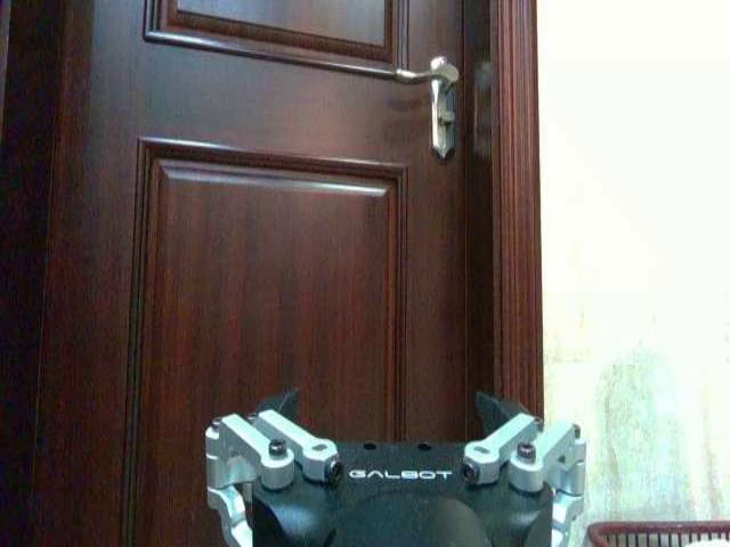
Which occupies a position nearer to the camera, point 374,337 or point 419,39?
point 374,337

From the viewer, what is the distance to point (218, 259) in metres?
0.593

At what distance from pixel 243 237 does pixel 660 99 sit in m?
0.798

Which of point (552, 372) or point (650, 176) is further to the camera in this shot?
point (650, 176)

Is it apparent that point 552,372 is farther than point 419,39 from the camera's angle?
No

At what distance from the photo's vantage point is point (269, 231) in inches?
24.20

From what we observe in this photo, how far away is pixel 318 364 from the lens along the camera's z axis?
0.620 metres

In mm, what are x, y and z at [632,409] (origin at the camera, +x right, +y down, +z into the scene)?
(453, 172, 637)

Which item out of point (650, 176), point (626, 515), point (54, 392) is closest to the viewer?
point (54, 392)

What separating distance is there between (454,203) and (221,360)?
45.5cm

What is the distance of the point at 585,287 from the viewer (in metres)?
0.633

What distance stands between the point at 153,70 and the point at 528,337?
0.676m

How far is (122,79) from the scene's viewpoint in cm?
57.7

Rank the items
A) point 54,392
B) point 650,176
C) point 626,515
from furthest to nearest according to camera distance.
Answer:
point 650,176
point 626,515
point 54,392

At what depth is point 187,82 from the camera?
0.599 meters

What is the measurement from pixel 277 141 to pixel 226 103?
0.310ft

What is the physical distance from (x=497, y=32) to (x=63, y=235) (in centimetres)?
72.4

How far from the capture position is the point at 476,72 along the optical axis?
0.671 m

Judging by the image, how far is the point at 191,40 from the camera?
0.605m

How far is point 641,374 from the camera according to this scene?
2.127 feet

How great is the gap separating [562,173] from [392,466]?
634 millimetres

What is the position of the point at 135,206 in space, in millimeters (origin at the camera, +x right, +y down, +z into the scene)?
(-367, -82, 569)

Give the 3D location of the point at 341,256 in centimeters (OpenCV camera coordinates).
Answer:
(-5.2, -2.7, 64.0)
